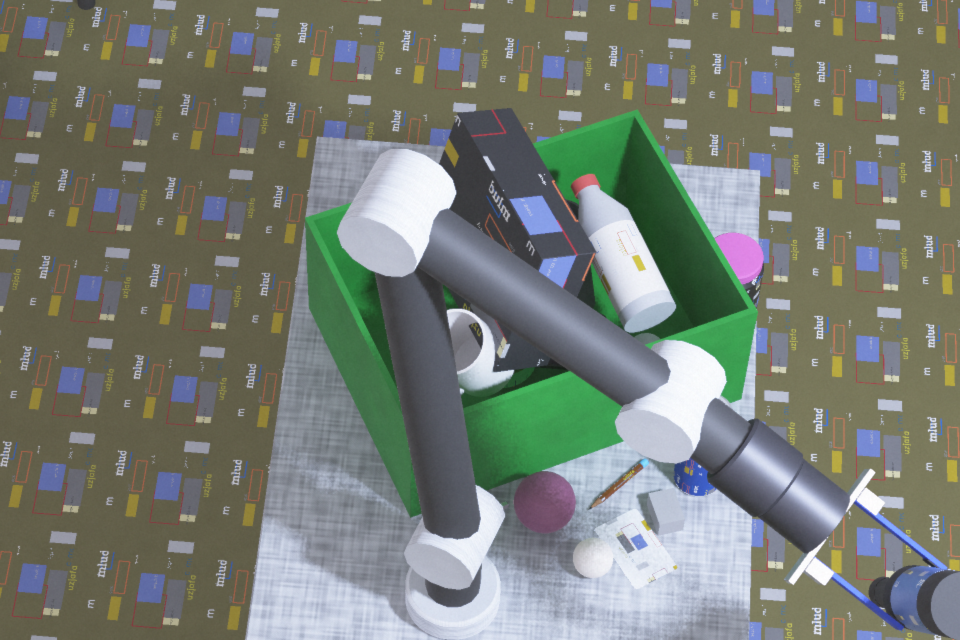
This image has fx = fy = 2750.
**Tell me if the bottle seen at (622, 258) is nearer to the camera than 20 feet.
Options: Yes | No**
Yes

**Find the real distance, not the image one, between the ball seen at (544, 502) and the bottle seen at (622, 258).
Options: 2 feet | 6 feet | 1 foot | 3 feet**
1 foot

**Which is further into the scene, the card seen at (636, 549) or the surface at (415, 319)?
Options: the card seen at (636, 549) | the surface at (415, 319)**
the card seen at (636, 549)

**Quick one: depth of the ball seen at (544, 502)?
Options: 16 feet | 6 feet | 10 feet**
10 feet

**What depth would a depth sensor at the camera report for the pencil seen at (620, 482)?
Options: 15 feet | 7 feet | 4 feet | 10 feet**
10 feet

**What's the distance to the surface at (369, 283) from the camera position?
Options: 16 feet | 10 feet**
10 feet

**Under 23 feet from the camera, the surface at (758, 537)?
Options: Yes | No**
Yes

